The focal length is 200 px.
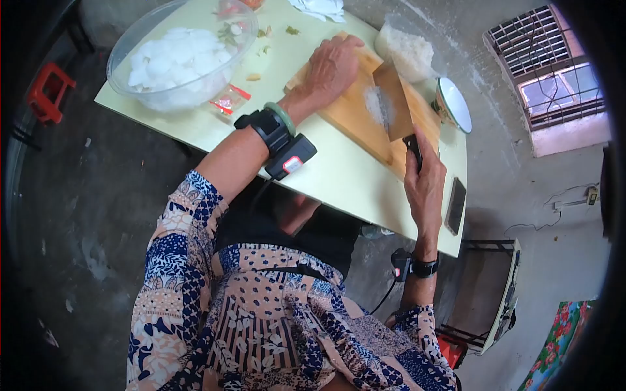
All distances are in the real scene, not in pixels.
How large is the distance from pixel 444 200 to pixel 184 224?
1.903 feet

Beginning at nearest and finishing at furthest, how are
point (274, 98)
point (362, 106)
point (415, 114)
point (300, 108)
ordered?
point (300, 108) < point (274, 98) < point (362, 106) < point (415, 114)

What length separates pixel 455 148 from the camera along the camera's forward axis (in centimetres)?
52.6

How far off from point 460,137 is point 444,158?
0.185 m

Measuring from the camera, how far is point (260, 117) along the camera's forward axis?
0.801 feet

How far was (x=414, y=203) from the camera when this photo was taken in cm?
28.4

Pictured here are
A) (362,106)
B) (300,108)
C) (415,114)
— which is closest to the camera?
(300,108)

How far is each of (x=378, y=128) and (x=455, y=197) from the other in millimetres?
340

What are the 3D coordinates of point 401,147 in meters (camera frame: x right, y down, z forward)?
(0.187, -0.091, 0.381)

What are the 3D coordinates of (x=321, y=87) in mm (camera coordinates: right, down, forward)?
(15, -149, 261)

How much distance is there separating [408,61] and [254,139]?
0.437 m

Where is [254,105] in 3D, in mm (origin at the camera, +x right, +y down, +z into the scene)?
(-93, -143, 303)

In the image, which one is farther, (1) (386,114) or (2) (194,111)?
(1) (386,114)

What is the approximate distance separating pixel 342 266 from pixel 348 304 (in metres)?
0.136

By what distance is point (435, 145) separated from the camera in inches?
17.87

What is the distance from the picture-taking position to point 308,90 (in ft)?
0.863

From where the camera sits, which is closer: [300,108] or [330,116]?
[300,108]

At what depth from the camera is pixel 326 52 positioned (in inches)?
9.89

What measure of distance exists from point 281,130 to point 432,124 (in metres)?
0.433

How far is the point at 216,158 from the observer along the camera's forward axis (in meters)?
0.228

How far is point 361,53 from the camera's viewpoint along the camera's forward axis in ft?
1.268

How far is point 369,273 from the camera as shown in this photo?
46.30 inches

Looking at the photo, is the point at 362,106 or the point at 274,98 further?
the point at 362,106
